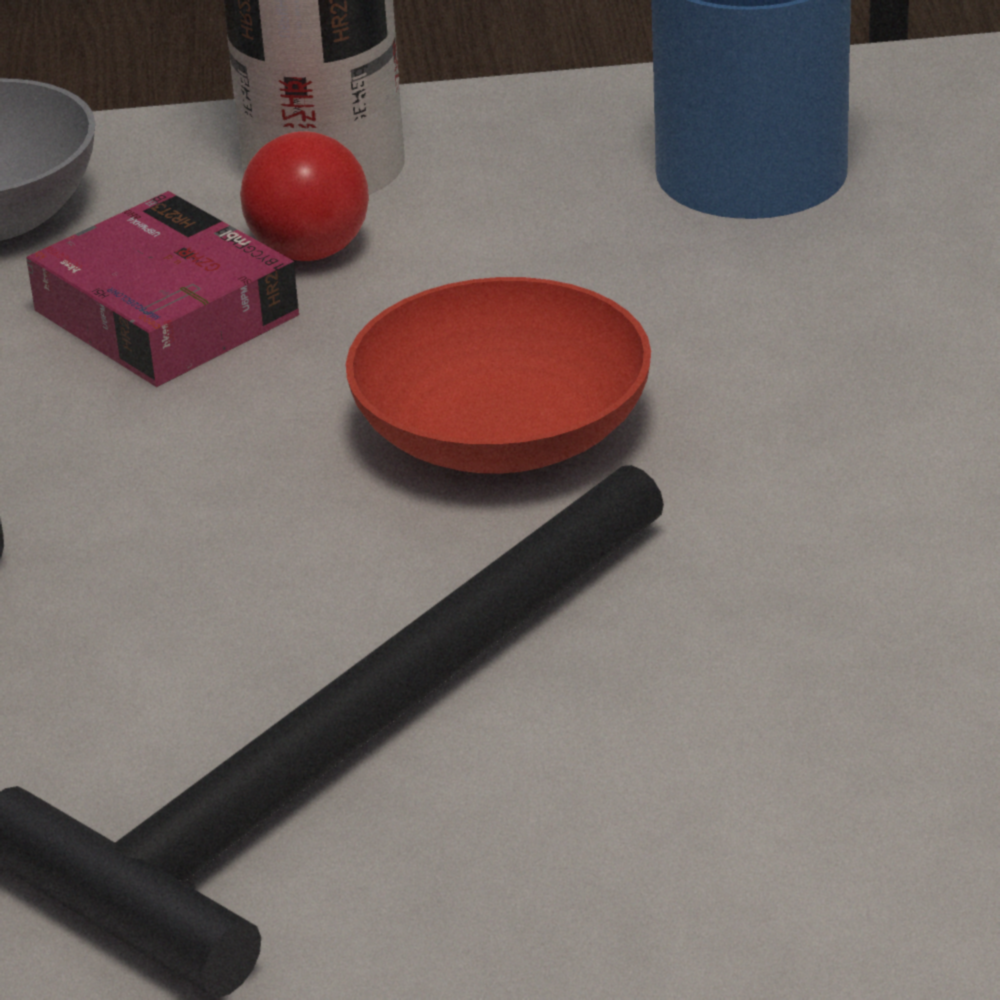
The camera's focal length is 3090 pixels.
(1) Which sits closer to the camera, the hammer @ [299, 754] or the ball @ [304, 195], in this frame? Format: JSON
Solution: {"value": "hammer"}
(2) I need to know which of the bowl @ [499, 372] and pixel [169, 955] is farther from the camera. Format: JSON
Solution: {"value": "bowl @ [499, 372]"}
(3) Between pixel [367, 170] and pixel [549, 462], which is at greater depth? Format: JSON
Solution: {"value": "pixel [367, 170]"}
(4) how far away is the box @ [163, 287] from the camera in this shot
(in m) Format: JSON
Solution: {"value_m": 1.31}
